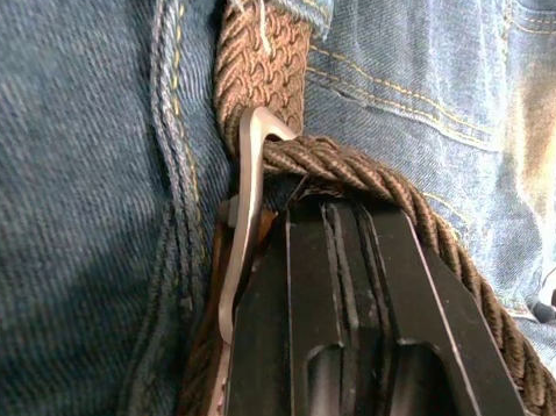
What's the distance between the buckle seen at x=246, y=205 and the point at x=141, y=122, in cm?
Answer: ~2.3 cm
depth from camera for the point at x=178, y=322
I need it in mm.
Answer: ~83 mm
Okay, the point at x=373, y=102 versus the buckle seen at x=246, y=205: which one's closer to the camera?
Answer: the buckle seen at x=246, y=205
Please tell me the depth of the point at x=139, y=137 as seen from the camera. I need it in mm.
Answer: ~80 mm
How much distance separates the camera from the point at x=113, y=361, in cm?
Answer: ~7.8 cm
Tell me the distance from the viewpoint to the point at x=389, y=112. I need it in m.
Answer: ~0.139 m
